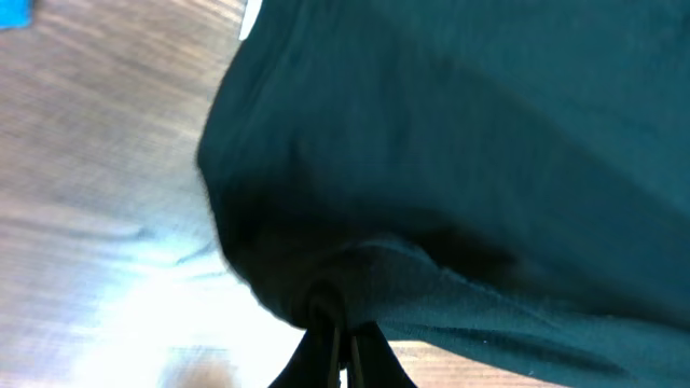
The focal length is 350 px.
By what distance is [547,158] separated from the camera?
0.261 m

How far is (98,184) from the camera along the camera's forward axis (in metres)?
0.194

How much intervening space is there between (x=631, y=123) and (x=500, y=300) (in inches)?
6.74

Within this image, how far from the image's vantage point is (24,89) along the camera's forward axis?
173 millimetres

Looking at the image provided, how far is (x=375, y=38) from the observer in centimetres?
20.9

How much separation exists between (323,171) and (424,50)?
9.9cm

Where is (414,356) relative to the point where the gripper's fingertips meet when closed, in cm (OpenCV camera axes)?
(5.8, 10.2, 19.8)

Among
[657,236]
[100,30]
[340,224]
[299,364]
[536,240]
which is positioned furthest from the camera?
[657,236]

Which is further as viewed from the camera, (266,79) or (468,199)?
(468,199)

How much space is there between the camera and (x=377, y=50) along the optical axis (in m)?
0.211

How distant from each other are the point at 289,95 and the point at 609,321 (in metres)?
0.328

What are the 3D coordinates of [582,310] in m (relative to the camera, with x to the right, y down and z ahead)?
(0.201, 0.099, 0.295)

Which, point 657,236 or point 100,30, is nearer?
point 100,30

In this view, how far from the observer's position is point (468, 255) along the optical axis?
266 millimetres

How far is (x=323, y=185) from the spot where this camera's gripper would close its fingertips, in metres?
0.136

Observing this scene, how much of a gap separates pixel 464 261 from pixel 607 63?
17.8 cm

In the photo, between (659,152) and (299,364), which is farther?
(659,152)

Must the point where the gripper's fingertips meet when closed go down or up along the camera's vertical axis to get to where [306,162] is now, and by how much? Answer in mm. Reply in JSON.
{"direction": "up", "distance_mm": 54}

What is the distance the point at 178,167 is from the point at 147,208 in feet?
0.102

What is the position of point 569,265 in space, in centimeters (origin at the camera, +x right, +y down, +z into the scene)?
(18.6, 5.9, 28.9)

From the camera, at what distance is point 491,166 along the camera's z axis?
0.824 feet

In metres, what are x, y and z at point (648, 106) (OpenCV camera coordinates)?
(0.234, -0.069, 0.268)

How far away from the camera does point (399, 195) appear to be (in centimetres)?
24.1

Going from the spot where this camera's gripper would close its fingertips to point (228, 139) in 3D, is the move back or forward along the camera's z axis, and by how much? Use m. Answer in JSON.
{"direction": "forward", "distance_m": 0.110}

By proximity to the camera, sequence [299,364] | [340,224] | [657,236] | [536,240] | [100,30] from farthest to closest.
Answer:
1. [657,236]
2. [536,240]
3. [340,224]
4. [100,30]
5. [299,364]

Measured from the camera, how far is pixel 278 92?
0.203 m

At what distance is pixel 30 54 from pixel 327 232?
181mm
